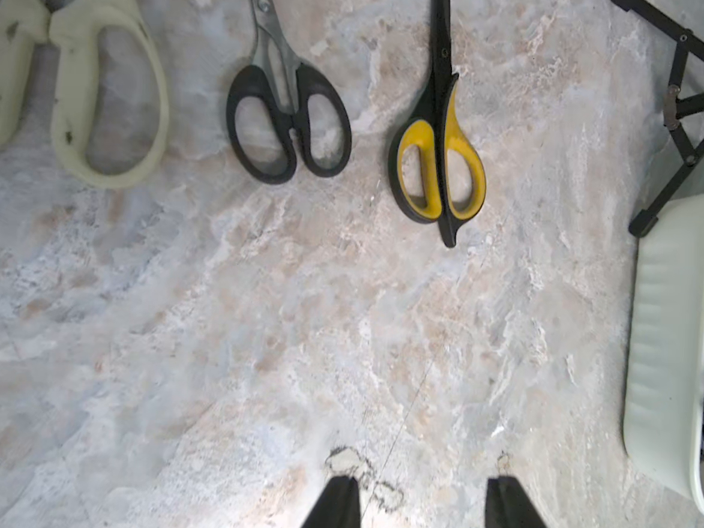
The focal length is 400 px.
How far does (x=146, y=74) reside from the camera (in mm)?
190

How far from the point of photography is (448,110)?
231mm

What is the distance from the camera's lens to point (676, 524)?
0.34 m

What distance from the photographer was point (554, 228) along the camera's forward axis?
27.8cm

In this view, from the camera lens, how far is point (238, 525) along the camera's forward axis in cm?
20.3

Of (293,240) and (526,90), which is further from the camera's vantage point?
(526,90)

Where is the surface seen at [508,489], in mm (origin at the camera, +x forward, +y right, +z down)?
(81, 33, 45)

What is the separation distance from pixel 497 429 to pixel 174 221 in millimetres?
222

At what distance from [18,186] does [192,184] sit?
5.8cm

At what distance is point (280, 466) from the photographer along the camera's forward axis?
21.0 cm

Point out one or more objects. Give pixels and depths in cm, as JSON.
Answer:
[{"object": "storage box", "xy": [659, 338], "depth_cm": 27.9}]

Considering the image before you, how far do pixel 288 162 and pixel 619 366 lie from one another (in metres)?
0.30

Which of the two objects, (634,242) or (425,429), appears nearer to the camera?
(425,429)

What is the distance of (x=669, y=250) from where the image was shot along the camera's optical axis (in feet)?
0.92

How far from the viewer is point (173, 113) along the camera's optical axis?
0.19 metres

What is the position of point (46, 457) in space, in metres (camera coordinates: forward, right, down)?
(0.179, -0.116, 0.070)

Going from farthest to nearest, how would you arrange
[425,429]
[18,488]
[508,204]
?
[508,204], [425,429], [18,488]
